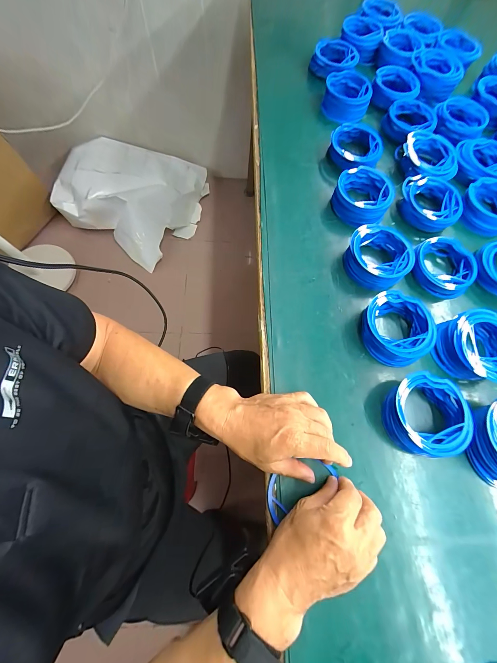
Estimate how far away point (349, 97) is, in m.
0.558
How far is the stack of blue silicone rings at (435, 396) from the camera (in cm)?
35.5
